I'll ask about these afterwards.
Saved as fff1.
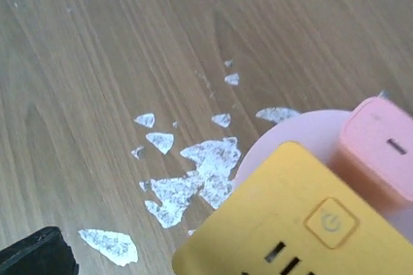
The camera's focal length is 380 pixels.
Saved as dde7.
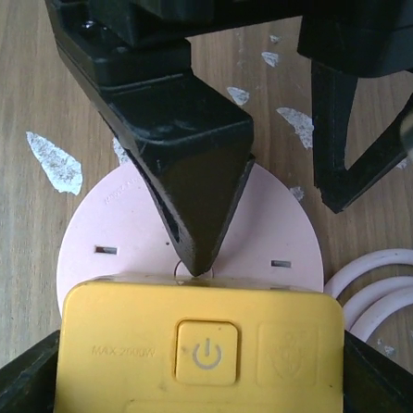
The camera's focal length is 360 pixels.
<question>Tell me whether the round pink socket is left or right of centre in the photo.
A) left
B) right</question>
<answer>A)</answer>
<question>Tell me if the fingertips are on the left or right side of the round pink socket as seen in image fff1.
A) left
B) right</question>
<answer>A)</answer>
